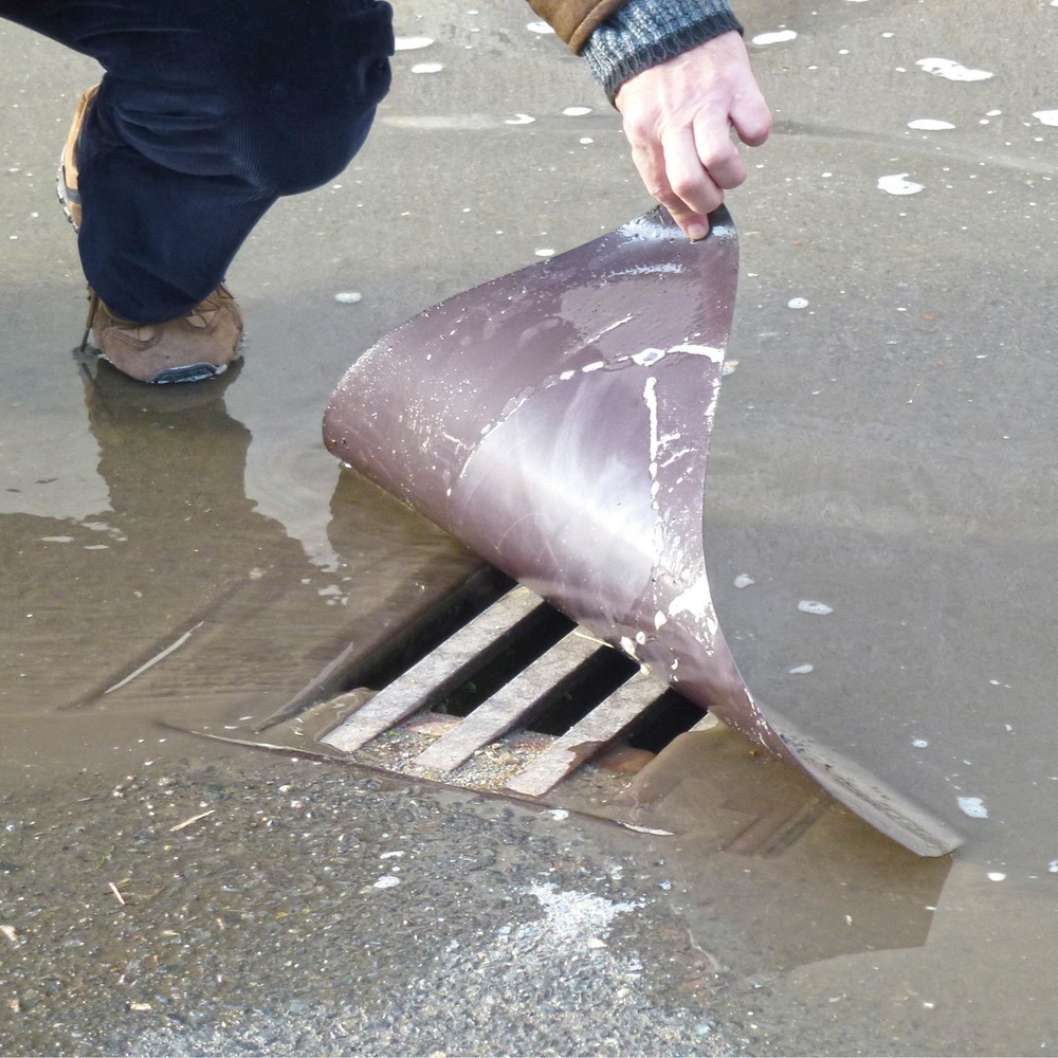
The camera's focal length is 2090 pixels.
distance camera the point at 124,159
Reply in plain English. About 1.82 m from the camera.
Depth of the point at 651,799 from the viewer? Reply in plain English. Roughly 1.44 m.
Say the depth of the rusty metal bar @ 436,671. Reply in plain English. Roughly 1.57 m.
